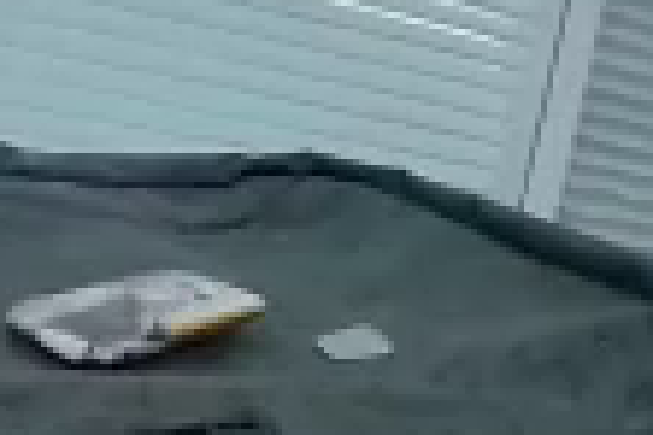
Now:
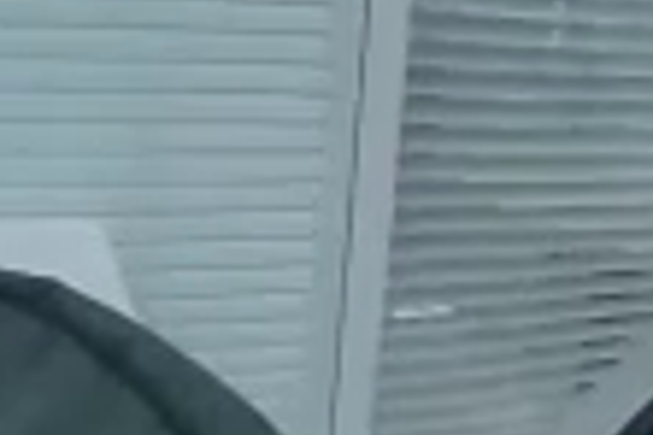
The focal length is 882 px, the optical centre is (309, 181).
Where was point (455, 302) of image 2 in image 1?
hidden
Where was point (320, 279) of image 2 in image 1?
hidden
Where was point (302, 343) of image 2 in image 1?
hidden
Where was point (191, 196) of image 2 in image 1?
hidden
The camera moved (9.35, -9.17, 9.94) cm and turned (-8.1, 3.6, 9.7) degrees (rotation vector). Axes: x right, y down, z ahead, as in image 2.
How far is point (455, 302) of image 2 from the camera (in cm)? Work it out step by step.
Same point in image 1: hidden, so can't triangulate
Estimated depth: about 75.7 cm
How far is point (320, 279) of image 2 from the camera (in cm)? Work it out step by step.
Same point in image 1: hidden, so can't triangulate
Estimated depth: about 70.5 cm
